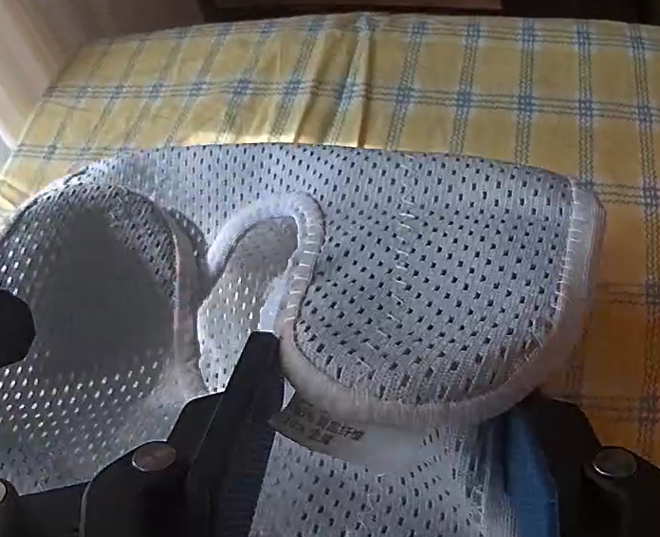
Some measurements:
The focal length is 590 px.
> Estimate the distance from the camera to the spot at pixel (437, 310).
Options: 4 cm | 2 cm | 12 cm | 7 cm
12 cm
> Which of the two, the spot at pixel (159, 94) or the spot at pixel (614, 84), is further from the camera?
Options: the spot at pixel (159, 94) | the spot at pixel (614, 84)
the spot at pixel (159, 94)
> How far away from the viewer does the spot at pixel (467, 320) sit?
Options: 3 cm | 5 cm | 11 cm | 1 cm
11 cm
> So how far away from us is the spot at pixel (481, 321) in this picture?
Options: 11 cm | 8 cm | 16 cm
11 cm
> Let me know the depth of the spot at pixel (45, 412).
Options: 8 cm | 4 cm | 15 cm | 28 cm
15 cm
